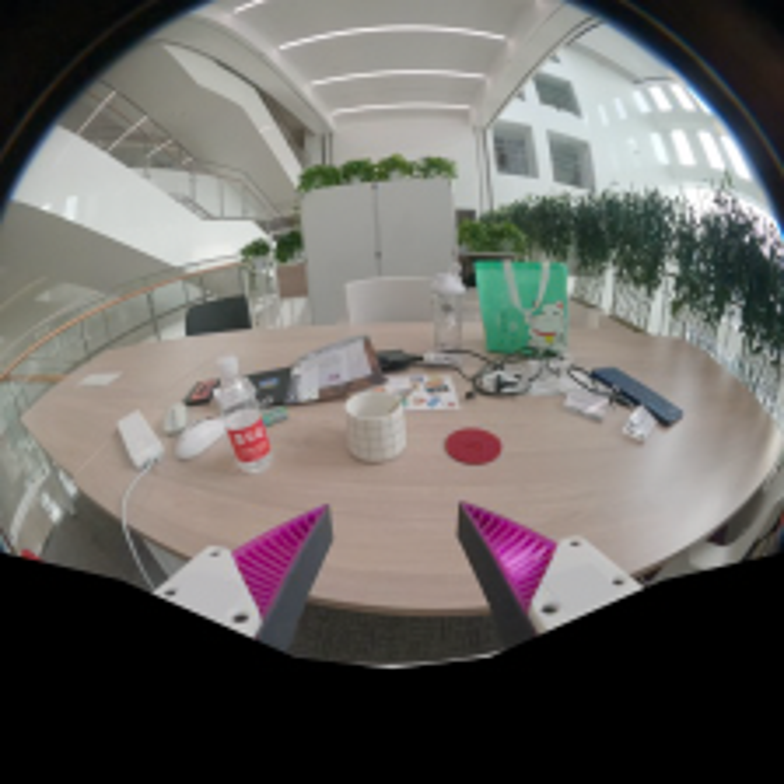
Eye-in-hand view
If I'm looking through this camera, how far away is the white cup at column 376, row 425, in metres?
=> 0.411 metres
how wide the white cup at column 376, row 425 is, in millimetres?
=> 79 millimetres
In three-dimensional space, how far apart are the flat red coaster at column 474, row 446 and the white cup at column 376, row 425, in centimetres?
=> 16.2 centimetres
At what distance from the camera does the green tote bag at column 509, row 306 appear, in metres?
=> 0.740 metres
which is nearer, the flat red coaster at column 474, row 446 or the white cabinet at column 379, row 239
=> the flat red coaster
